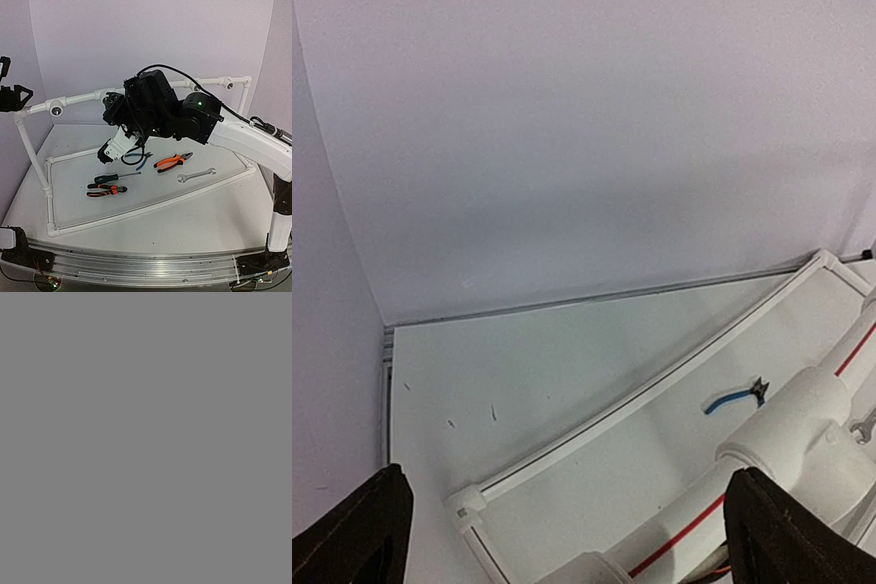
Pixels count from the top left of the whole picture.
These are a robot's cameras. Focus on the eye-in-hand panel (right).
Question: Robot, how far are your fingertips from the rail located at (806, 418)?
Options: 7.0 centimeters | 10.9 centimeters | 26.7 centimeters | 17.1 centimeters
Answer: 10.9 centimeters

